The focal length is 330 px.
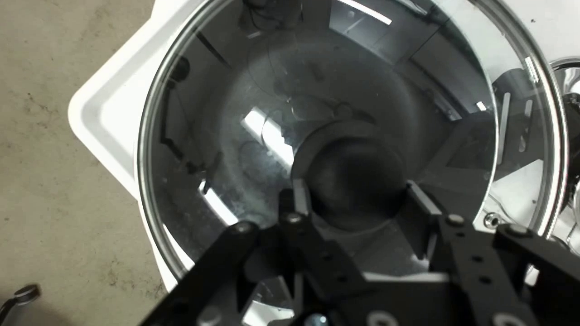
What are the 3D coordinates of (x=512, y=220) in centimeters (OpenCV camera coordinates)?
(21.7, 5.5, 32.6)

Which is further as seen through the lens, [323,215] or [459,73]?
[459,73]

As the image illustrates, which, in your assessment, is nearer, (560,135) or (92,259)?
(560,135)

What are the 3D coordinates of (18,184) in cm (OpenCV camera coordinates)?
(-91.1, 6.7, 111.5)

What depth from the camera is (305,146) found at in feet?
0.558

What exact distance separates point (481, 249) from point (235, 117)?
0.159 meters

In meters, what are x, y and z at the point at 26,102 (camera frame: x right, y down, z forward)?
(-0.852, -0.200, 1.071)

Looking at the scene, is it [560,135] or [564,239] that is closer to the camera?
[560,135]

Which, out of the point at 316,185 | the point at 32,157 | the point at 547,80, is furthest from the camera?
the point at 32,157

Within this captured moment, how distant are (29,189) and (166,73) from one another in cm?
121.3

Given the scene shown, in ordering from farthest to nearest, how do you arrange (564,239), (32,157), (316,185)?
(32,157), (564,239), (316,185)

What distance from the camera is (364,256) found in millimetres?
201

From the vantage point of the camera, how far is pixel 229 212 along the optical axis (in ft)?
0.705

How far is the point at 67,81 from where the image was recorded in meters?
1.055

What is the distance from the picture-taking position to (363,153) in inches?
6.18

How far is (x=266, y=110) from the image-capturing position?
0.700ft

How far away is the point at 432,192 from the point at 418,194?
62 mm

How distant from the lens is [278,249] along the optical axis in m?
0.117

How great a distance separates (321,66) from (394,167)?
3.53 inches

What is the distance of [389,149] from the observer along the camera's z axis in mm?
159

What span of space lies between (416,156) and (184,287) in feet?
0.539

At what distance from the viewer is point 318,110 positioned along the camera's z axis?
209 millimetres
